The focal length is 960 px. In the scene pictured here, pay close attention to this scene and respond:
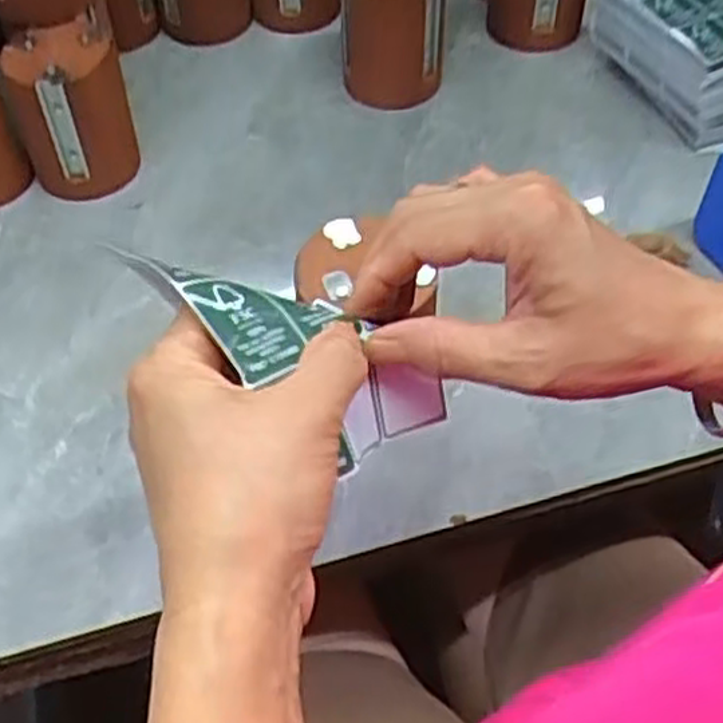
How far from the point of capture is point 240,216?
70.0 centimetres

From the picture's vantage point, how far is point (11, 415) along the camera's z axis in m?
0.588

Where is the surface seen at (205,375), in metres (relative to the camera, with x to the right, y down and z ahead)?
(-0.052, 0.005, 0.320)

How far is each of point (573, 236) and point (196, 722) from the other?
202 millimetres

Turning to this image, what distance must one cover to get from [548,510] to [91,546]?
26.1 centimetres

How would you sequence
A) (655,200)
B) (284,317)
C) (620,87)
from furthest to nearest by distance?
(620,87)
(655,200)
(284,317)

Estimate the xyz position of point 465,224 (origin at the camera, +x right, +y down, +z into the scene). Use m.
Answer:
(0.037, -0.049, 0.347)

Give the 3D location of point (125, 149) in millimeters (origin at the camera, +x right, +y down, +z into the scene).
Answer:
(-167, -150, 679)

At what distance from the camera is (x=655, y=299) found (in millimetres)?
351

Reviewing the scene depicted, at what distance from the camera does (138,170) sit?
0.702m

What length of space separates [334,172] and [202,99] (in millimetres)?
133

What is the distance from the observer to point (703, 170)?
70.9 cm

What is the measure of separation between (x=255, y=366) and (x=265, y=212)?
39.6cm

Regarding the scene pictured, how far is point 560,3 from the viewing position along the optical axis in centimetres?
78.2

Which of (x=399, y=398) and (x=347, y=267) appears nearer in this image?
(x=399, y=398)

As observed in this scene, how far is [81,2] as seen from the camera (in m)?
0.689

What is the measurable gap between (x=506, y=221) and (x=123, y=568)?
1.008 ft

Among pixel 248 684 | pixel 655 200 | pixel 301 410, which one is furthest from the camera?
pixel 655 200

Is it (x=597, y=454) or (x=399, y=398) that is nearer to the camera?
(x=399, y=398)

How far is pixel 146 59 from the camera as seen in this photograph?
2.605 ft

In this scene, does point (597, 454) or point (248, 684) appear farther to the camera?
point (597, 454)

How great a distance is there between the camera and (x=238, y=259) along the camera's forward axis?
708mm

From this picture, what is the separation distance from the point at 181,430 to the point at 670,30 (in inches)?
21.47
